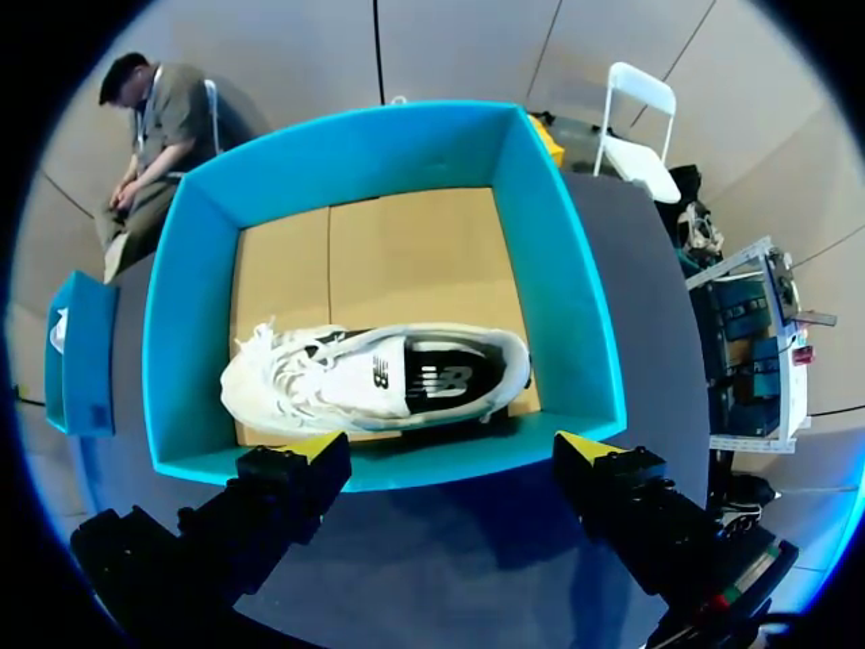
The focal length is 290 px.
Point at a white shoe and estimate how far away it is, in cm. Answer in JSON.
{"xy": [354, 386], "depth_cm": 18.2}
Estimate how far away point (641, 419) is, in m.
0.298
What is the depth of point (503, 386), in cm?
17.7
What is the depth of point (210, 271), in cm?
23.7
